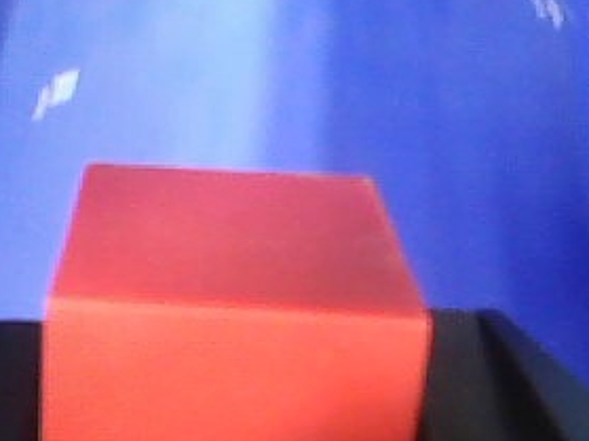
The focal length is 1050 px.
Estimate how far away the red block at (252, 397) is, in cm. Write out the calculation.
Real size ≈ 3.4 cm
Edges: (42, 387), (419, 405)
Apparent size = sqrt((419 - 42)^2 + (405 - 387)^2) = 377 px
Distance = focal length * real size / apparent size = 1050 * 3.4 / 377 = 9.5 cm
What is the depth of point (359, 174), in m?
0.40
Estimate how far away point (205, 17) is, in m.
0.45
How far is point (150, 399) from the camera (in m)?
0.09
